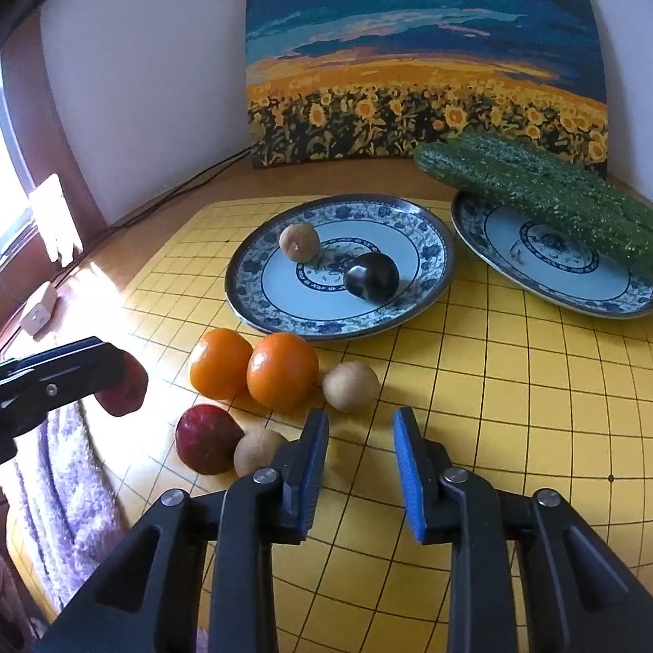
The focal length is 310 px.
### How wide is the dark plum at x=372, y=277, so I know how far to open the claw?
2.9 cm

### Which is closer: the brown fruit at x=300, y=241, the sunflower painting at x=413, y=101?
the brown fruit

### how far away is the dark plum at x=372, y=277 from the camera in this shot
15.7 cm

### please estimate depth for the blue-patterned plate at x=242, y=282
18.8 cm

